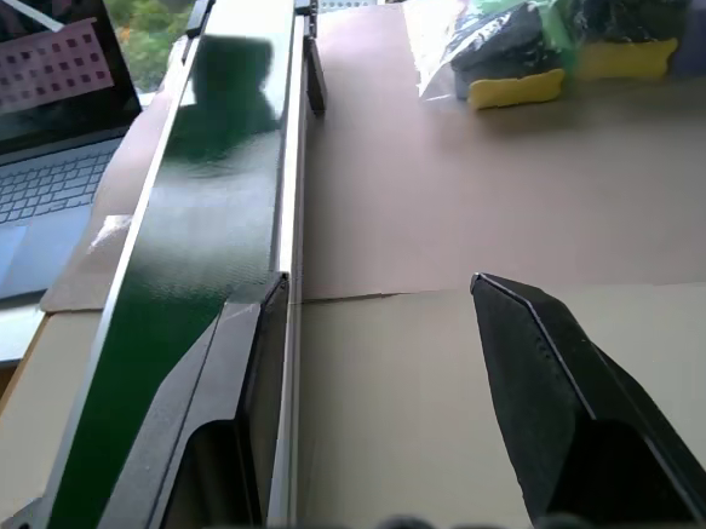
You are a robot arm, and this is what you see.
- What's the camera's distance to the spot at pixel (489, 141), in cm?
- 34.2 cm.
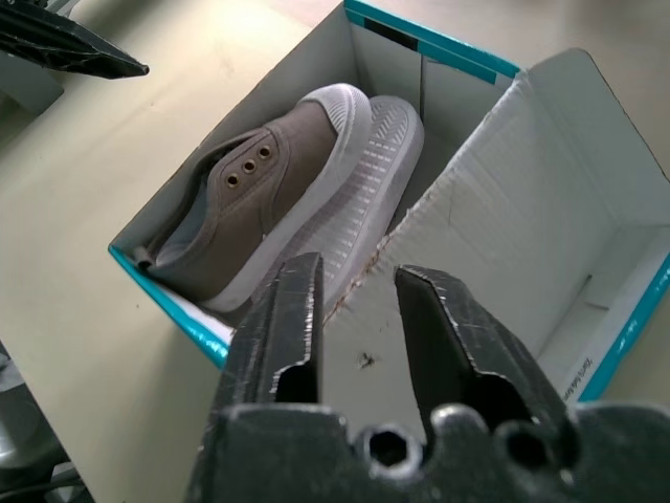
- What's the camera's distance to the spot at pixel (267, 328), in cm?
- 6.7 cm.
